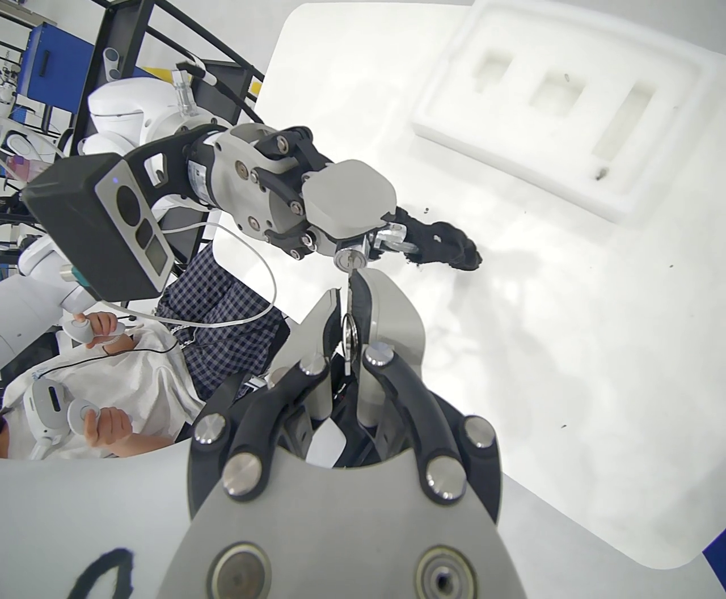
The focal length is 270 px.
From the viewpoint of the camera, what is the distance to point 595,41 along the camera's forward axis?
0.289 meters

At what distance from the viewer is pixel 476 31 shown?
1.145 ft

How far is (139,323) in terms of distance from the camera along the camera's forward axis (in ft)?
2.689

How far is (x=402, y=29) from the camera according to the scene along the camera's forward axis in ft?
1.385

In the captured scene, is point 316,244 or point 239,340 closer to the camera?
point 316,244

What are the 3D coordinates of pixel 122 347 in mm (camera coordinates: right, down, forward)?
(-634, 159, 702)

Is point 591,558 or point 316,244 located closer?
point 316,244

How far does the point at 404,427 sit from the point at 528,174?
385 mm

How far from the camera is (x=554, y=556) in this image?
0.838m

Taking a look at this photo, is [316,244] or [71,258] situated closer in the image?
[71,258]

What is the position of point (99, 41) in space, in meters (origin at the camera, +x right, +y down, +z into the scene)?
(-0.826, -0.796, 0.754)

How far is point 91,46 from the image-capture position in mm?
1399

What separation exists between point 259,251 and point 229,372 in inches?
14.55

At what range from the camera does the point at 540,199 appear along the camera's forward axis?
354mm

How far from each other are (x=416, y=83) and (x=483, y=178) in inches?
7.58

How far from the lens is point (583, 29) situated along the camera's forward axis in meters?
0.292

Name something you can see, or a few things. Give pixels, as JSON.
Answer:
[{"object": "key", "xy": [350, 299]}, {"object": "black cable", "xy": [442, 245]}]

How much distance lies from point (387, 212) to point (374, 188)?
1.9cm
